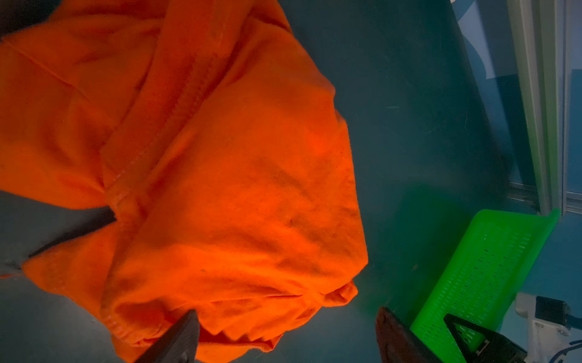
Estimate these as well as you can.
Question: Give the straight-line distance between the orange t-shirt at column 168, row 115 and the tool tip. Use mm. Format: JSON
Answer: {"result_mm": 112}

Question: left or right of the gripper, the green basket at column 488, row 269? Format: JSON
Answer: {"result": "right"}

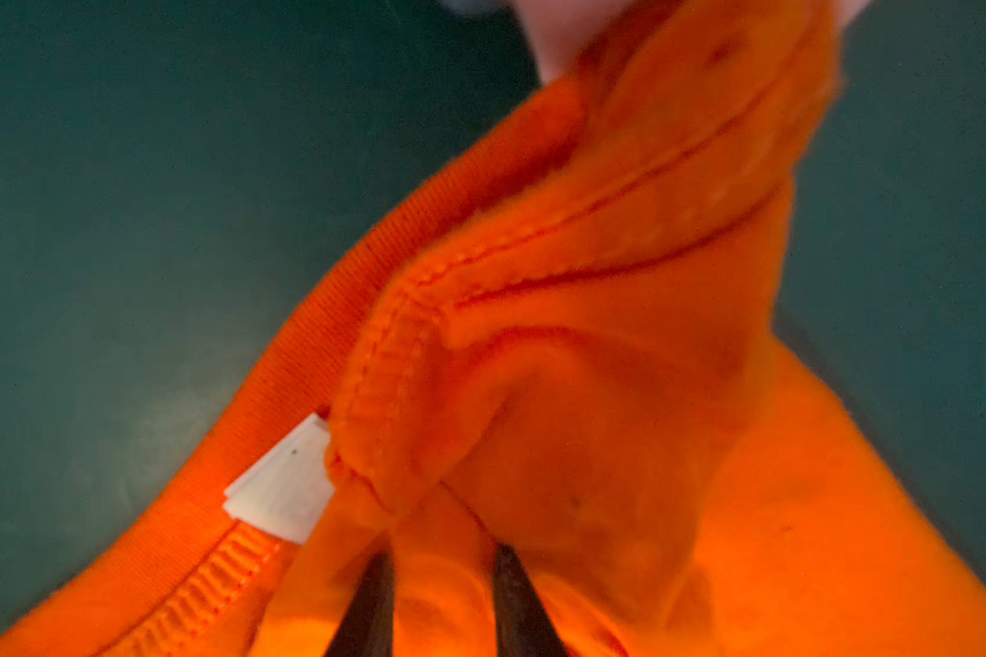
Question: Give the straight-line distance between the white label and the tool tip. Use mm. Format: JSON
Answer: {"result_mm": 39}

